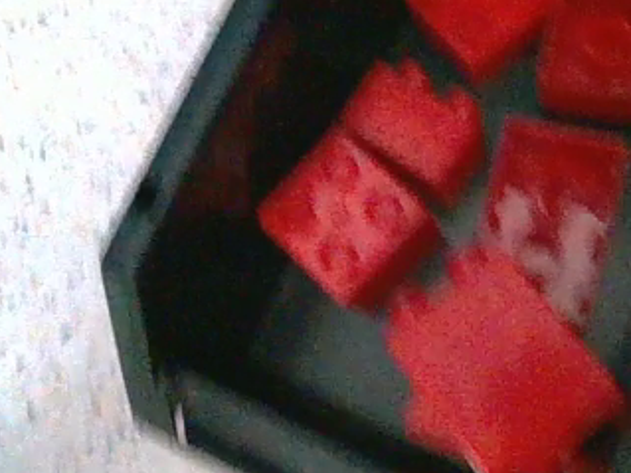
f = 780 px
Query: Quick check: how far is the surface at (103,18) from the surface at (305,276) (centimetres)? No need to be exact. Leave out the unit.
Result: 12
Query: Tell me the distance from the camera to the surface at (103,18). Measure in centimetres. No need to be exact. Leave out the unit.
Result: 28
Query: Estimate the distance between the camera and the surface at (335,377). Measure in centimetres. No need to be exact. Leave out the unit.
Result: 22
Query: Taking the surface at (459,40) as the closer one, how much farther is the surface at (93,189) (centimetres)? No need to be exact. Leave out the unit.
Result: 5
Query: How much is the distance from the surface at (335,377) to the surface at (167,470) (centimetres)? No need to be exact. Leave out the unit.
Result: 6
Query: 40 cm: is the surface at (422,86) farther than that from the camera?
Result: No
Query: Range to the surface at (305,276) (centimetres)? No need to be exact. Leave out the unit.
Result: 23
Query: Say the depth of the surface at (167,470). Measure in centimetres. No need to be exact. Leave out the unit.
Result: 24
